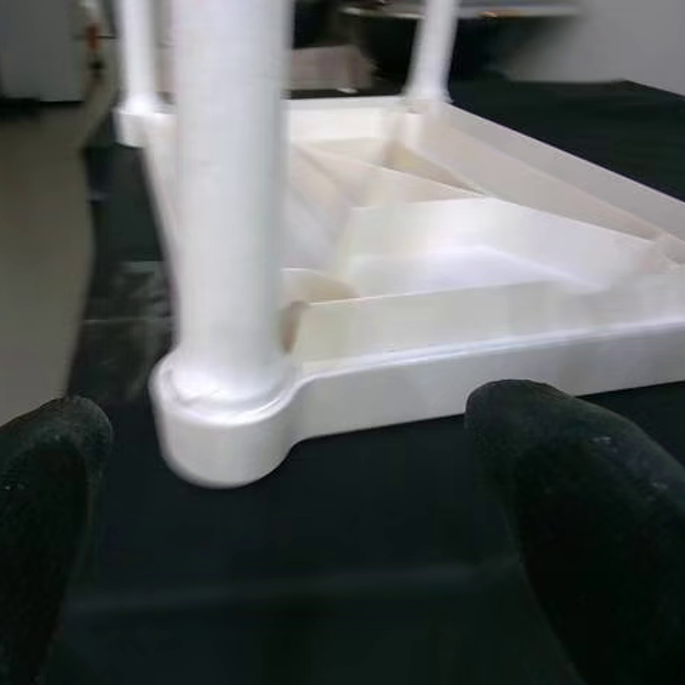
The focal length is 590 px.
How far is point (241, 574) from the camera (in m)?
0.204
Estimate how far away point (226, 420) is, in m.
0.208
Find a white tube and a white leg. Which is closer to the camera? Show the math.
White tube: pixel (434, 46), depth ~ 63.1 cm
White leg: pixel (129, 34), depth ~ 55.8 cm
Depths: 55.8 < 63.1
Closer to the camera: white leg
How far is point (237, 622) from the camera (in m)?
0.192
